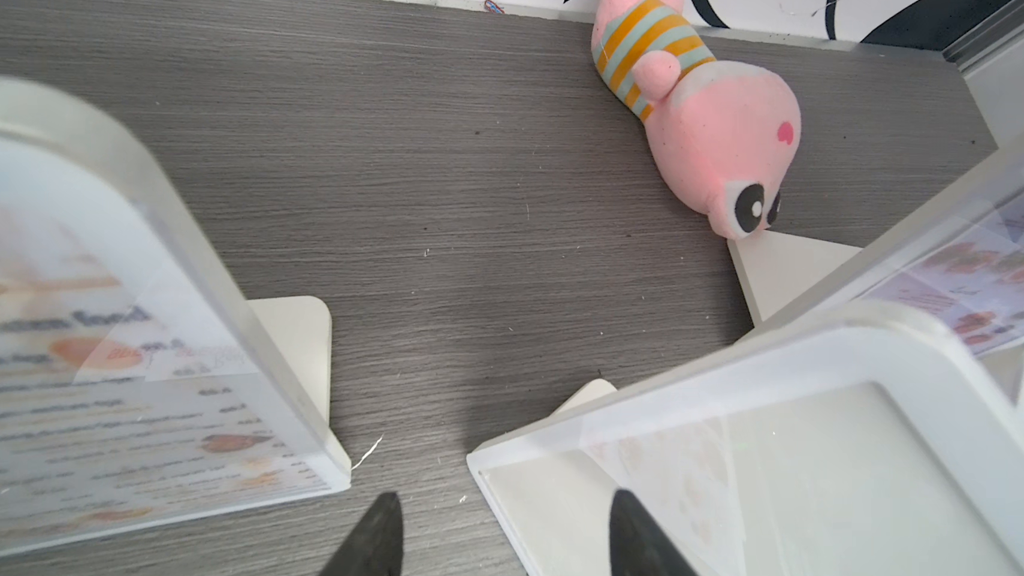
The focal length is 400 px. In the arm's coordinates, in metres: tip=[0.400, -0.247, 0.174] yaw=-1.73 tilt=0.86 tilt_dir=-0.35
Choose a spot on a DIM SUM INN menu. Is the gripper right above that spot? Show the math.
DIM SUM INN menu: pixel (86, 425)
Spot straight below the gripper: (443, 478)
Offset right in the image ≈ -0.105 m
Offset up in the image ≈ 0.020 m
Image right, in the arm's axes = (cos(yaw), sin(yaw)) = (cos(-1.73), sin(-1.73)) = (-0.159, -0.987)
Image up, in the arm's axes = (-sin(yaw), cos(yaw)) = (0.987, -0.159)
Move = offset right × image right + offset up × image up = -0.105 × (-0.159, -0.987) + 0.020 × (0.987, -0.159) = (0.036, 0.100) m
Goal = tip + move = (0.400, -0.247) + (0.036, 0.100) = (0.436, -0.147) m
Length of the move = √(0.036² + 0.100²) = 0.106 m
Lined up (within 0.02 m)? 0.106 ≥ 0.02, so no
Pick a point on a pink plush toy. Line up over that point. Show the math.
Pink plush toy: pixel (717, 112)
Spot straight below the gripper: (443, 478)
Offset right in the image ≈ 0.161 m
Offset up in the image ≈ 0.206 m
Image right, in the arm's axes = (cos(yaw), sin(yaw)) = (cos(-1.73), sin(-1.73)) = (-0.159, -0.987)
Image up, in the arm's axes = (-sin(yaw), cos(yaw)) = (0.987, -0.159)
Move = offset right × image right + offset up × image up = 0.161 × (-0.159, -0.987) + 0.206 × (0.987, -0.159) = (0.178, -0.192) m
Goal = tip + move = (0.400, -0.247) + (0.178, -0.192) = (0.578, -0.439) m
Length of the move = √(0.178² + (-0.192)²) = 0.262 m
Lined up already (within 0.02 m)? 0.262 ≥ 0.02, so no
